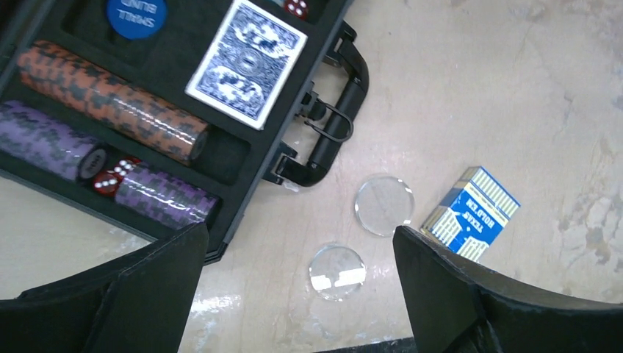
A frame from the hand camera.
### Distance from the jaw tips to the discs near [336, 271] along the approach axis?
6.9 centimeters along the approach axis.

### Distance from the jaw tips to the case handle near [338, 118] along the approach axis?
16.8 centimeters along the approach axis.

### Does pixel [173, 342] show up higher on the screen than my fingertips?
No.

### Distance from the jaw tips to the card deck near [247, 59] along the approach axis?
16.4 centimeters along the approach axis.

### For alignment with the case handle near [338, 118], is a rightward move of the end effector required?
Yes

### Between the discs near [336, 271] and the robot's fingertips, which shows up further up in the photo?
The robot's fingertips are further up in the photo.

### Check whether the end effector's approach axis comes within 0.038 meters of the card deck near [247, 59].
No

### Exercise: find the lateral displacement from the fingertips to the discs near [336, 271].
Estimate: 3.0 centimeters to the right.

